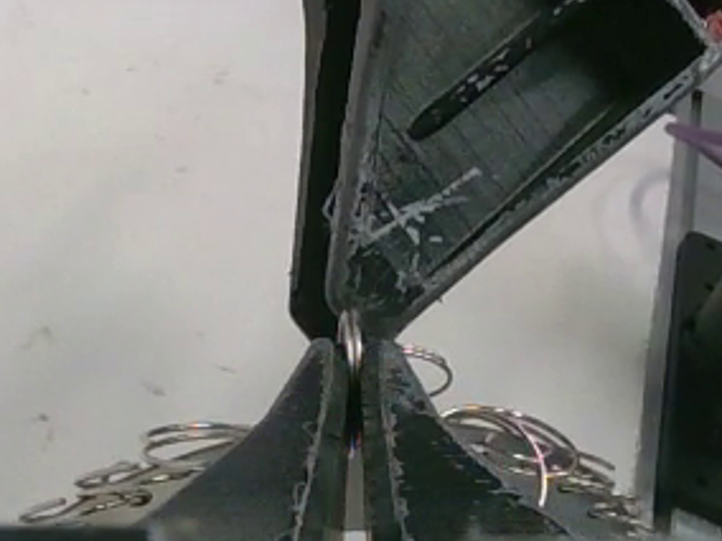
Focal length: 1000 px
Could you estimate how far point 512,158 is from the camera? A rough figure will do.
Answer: Approx. 0.17 metres
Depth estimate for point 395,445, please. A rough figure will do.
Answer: Approx. 0.10 metres
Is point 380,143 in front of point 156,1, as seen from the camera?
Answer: Yes
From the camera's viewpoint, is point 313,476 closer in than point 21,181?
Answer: Yes
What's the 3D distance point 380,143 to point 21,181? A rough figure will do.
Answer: Approx. 0.32 metres
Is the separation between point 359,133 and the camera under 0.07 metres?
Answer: No
